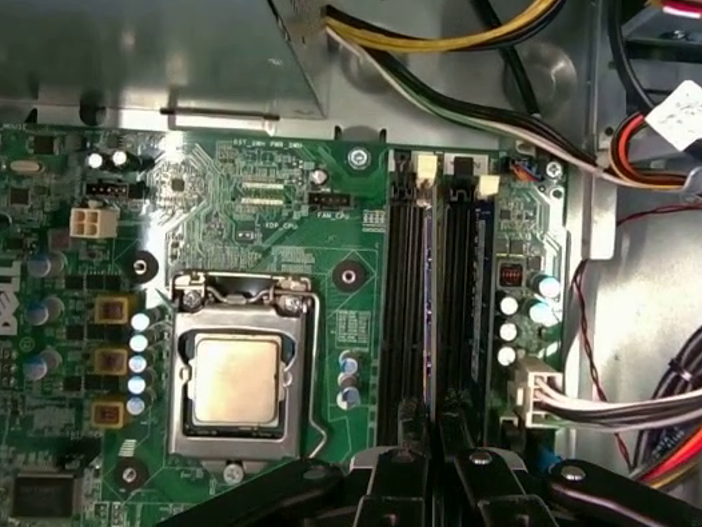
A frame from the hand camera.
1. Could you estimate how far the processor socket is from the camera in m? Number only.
0.185
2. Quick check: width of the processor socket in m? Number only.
0.031
